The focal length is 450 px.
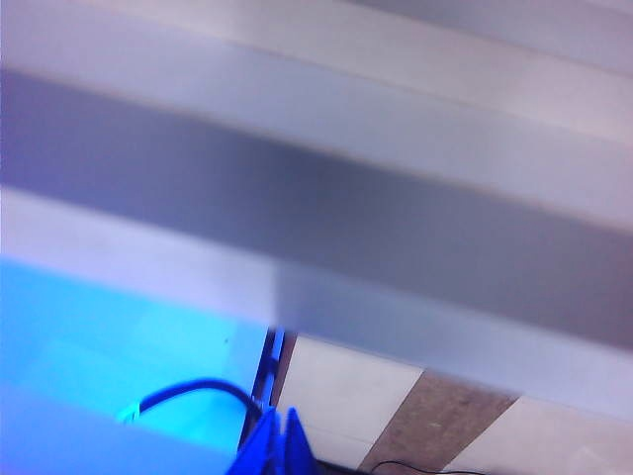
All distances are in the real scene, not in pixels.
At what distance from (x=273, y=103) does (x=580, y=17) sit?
0.12 m

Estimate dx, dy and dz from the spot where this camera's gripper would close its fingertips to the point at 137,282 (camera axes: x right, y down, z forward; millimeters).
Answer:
(-31, -27, 1)

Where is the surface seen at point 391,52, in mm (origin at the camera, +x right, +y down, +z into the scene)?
(22, -58, 144)

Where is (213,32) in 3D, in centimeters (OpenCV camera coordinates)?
(-3.5, -6.6, 14.6)

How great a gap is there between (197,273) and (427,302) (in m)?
0.05

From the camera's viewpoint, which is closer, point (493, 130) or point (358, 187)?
point (358, 187)

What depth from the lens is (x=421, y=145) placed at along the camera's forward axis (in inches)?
4.95

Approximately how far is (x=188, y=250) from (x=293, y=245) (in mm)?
21

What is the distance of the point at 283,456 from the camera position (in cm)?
8.4

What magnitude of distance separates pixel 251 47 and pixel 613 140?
0.12 m

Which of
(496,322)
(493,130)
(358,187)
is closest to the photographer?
(496,322)

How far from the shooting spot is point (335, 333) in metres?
0.10

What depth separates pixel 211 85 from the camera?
0.13 m

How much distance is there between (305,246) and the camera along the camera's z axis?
0.09m

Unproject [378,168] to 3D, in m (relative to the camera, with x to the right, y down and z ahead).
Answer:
(0.014, -0.017, 0.115)

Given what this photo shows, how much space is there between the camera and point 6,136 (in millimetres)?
101

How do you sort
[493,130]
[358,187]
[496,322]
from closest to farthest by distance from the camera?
1. [496,322]
2. [358,187]
3. [493,130]

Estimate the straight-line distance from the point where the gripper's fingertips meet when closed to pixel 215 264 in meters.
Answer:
0.03

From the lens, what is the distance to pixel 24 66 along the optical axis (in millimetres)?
121

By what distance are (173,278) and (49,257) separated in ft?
0.09

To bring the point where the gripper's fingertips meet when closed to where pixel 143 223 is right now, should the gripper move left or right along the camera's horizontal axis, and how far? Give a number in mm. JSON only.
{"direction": "left", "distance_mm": 27}

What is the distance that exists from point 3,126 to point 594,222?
145mm

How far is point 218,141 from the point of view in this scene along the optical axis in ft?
0.37

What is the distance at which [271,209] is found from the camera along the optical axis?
9.9cm

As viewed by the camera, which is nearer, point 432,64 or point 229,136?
point 229,136

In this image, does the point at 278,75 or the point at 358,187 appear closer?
the point at 358,187
